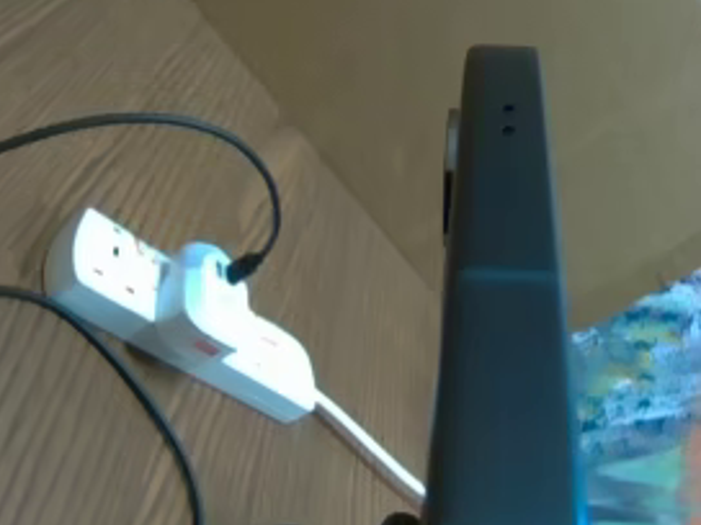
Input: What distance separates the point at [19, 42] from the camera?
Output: 56.9 cm.
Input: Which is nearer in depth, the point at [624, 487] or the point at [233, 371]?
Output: The point at [233, 371].
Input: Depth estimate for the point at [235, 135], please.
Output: 76.8 cm.
